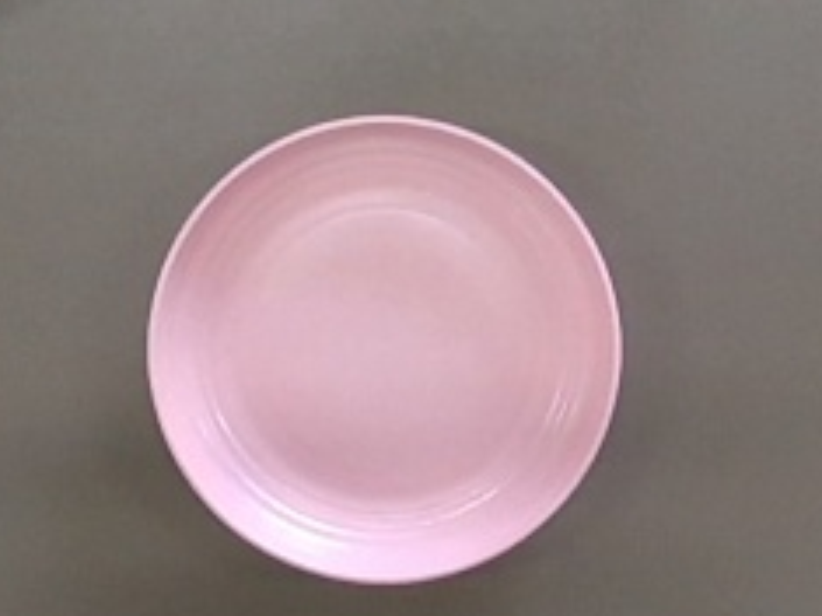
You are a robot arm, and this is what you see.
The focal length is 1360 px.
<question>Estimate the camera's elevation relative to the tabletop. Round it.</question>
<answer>Roughly 59 cm</answer>
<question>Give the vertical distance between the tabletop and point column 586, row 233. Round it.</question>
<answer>Roughly 3 cm</answer>
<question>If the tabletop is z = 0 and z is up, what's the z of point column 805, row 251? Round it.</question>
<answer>Roughly 0 cm</answer>
